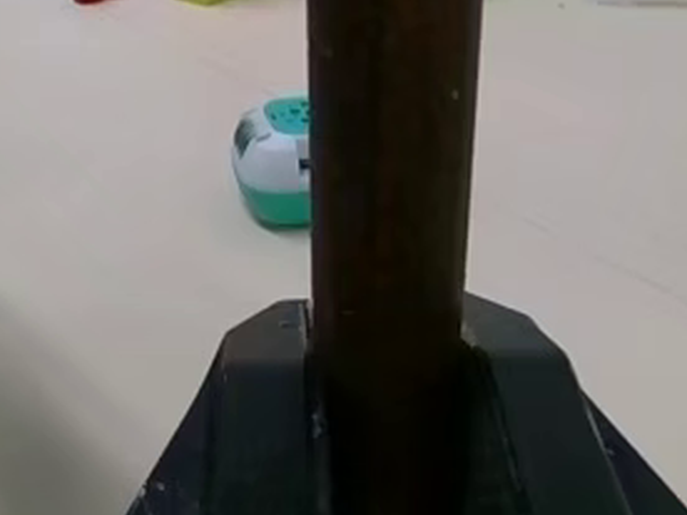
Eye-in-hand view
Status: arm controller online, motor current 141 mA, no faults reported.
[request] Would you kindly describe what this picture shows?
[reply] A dark brown upright rod stands in front of the camera between dark gripper parts, partly hiding a small white-and-teal object on a pale surface, with bits of red and yellow-green items at the top edge.
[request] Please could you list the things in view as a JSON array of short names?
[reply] ["dark brown rod", "dark gripper parts", "white-and-teal rounded object", "pale surface", "partly visible red item", "partly visible yellow-green item"]
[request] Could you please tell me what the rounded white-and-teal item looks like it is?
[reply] It is a small rounded object with a white body, a teal base and a teal top with dark dots, though its exact purpose is unclear.
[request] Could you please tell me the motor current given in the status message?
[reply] 141 mA
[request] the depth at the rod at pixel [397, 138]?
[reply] 7.1 centimeters.
